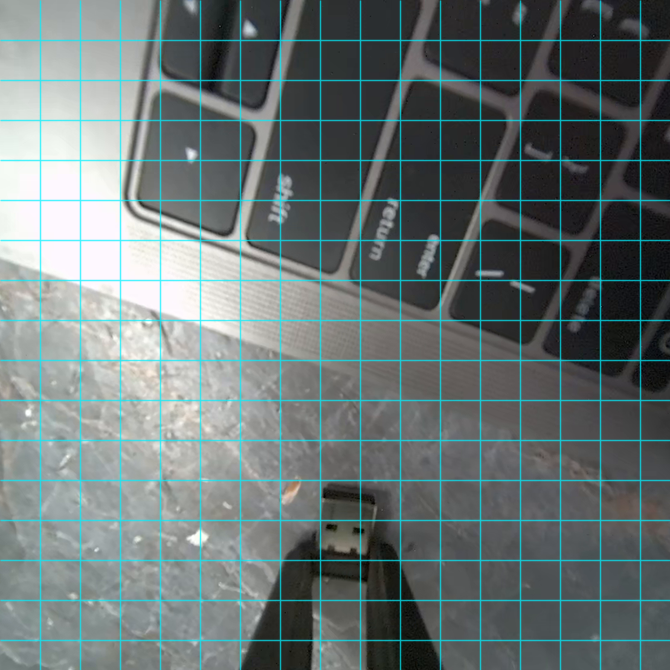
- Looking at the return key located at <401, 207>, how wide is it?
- 1.7 cm
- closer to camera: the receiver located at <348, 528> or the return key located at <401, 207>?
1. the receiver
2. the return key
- 2.
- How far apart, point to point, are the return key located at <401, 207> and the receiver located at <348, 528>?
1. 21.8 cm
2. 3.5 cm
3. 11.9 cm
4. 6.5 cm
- 4.
